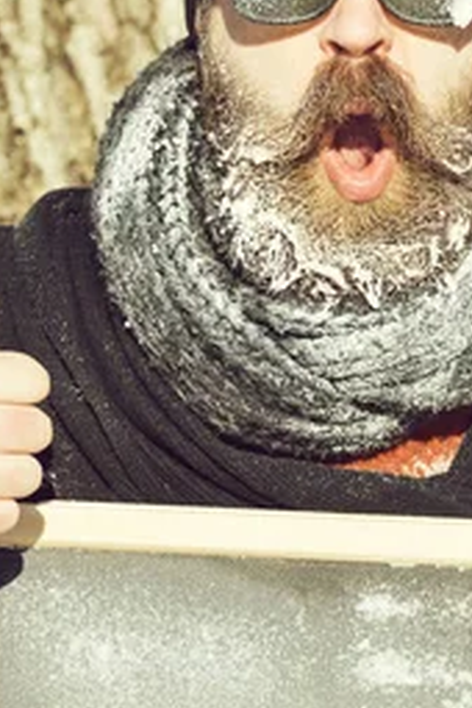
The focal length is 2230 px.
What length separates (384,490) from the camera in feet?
9.00

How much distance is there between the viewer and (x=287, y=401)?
9.26ft

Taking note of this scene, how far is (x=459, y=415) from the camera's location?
2975 mm

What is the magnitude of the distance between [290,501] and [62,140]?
4.19 ft

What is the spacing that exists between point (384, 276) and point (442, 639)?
62 cm

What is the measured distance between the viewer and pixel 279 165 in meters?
2.94

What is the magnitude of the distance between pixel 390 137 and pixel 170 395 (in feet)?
1.45

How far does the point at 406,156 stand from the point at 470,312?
9.1 inches

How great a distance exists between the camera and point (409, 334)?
284 centimetres

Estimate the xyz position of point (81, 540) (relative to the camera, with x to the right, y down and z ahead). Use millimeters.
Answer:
(-173, 209, 2508)

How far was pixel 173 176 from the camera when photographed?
3.02 metres

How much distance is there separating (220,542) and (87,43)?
61.5 inches

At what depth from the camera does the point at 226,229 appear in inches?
116

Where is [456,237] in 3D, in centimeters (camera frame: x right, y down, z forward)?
(29, -15, 292)

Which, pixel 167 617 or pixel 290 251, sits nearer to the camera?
pixel 167 617

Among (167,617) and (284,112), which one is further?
(284,112)

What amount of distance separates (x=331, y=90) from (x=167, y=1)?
1.00 metres

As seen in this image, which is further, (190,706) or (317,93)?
(317,93)

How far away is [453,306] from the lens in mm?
2854

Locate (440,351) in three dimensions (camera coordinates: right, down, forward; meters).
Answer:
(0.26, 0.00, 2.82)

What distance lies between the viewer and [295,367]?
283 cm
